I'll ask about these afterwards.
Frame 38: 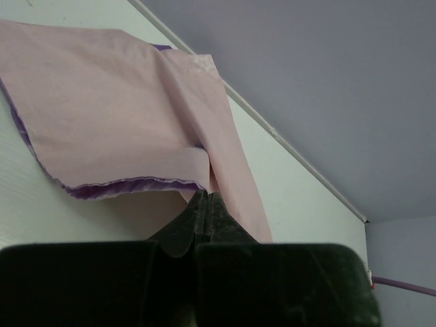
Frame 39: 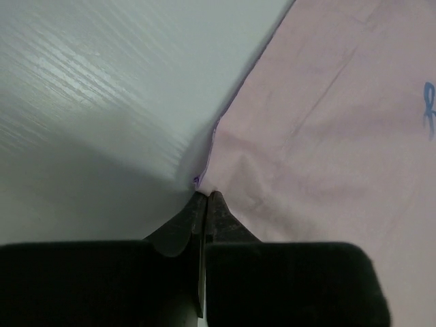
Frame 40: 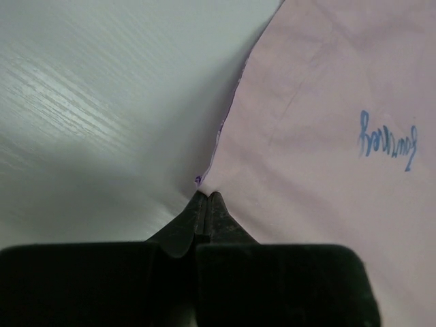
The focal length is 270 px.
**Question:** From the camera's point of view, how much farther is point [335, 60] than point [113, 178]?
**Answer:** 0.074 m

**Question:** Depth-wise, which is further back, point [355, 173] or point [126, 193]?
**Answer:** point [355, 173]

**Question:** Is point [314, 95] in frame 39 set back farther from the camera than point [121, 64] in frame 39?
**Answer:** yep

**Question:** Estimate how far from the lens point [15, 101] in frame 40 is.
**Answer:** 0.131 m

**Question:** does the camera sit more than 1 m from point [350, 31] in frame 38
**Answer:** nope

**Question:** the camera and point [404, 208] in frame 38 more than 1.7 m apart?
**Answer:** nope

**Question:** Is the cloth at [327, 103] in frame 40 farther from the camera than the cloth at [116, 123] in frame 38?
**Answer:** nope

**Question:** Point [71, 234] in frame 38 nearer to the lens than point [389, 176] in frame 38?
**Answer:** yep

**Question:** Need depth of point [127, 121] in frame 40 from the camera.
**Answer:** 0.158 m

